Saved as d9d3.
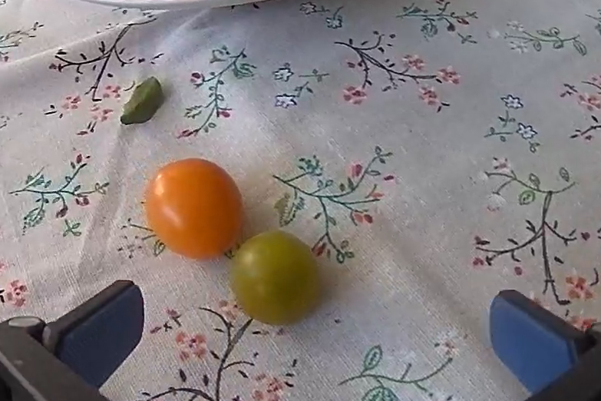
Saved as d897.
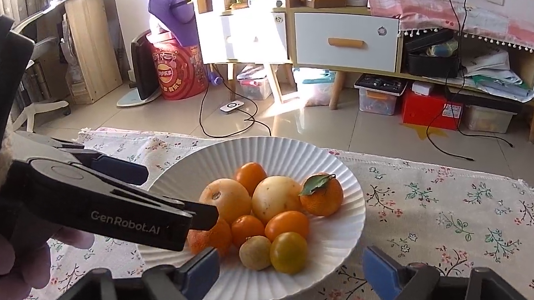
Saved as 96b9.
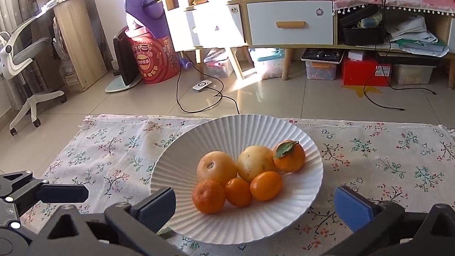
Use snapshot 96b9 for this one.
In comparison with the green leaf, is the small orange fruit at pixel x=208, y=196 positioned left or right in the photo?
left

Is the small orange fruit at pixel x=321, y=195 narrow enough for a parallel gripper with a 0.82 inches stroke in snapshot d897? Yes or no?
no

